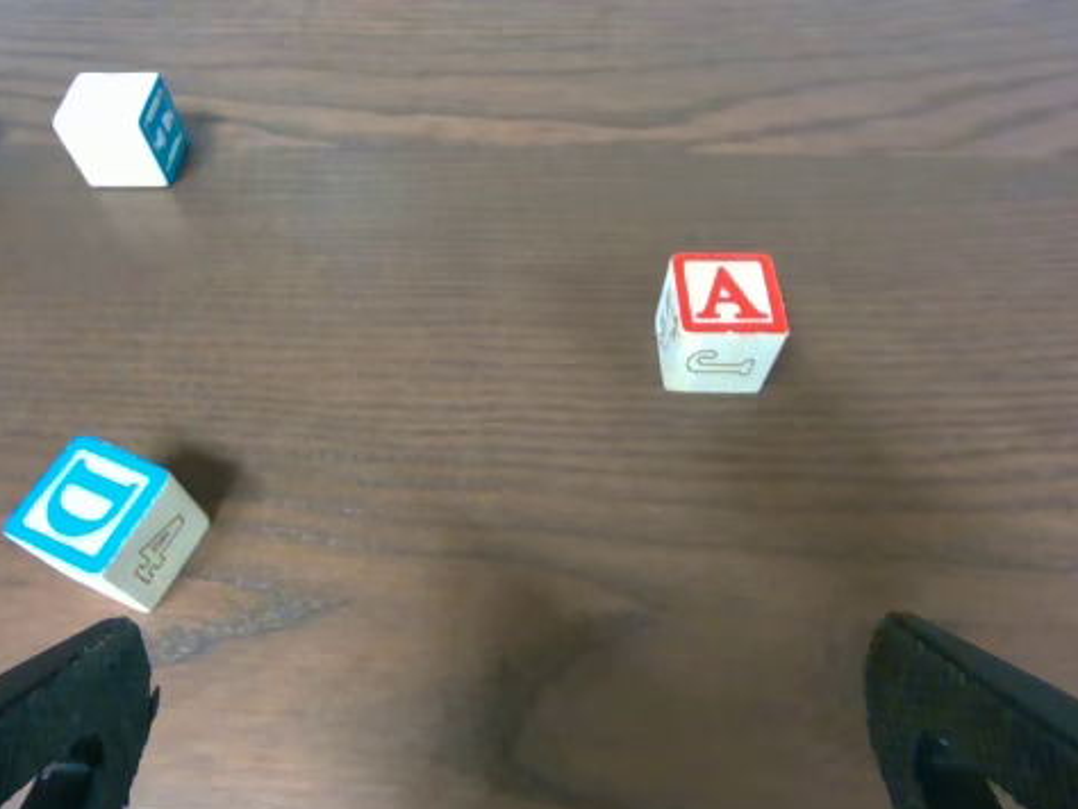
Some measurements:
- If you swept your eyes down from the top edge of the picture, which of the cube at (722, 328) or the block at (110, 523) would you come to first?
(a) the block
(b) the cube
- b
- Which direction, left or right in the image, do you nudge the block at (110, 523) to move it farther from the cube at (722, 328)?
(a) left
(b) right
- a
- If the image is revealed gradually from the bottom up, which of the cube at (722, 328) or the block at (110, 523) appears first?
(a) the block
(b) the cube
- a
